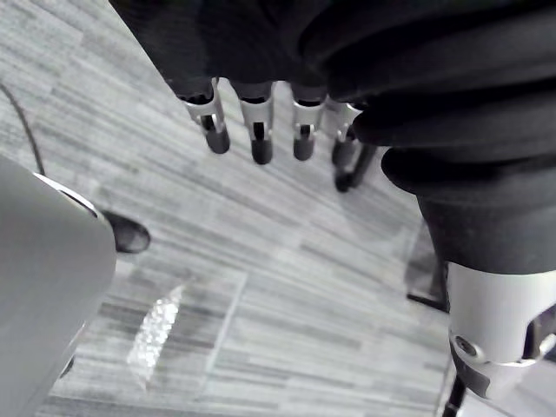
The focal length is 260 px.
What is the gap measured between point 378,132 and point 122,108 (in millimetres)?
636

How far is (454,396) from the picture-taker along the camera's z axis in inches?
40.39

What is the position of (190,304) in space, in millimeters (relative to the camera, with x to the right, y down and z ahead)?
(-215, 202, 609)

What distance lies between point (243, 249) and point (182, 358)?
11.05 inches

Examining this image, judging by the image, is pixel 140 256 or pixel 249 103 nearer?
pixel 249 103

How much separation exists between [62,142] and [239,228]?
0.388 metres

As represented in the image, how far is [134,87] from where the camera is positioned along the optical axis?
1.825ft

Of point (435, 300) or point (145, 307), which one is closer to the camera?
point (145, 307)

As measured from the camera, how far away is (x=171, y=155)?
58.8cm

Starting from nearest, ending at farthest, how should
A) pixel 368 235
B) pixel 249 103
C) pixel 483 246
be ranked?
pixel 483 246, pixel 249 103, pixel 368 235

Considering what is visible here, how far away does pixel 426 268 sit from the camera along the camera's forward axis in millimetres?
965

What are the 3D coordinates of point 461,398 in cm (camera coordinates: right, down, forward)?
(69.2, 69.9, 100.4)

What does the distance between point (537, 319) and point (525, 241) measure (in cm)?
4.0

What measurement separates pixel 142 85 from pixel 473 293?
0.671 m

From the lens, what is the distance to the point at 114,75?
1.775 feet

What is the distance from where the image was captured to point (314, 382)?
29.85 inches

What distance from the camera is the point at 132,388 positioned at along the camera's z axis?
22.06 inches

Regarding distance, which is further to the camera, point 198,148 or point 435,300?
point 435,300

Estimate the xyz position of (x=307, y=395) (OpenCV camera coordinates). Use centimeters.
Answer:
(6.8, 50.8, 74.7)

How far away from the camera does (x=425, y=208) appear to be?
76 millimetres

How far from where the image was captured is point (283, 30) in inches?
3.02

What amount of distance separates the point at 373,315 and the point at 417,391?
37.8cm

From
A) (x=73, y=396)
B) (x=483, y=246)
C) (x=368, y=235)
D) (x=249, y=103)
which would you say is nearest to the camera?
(x=483, y=246)
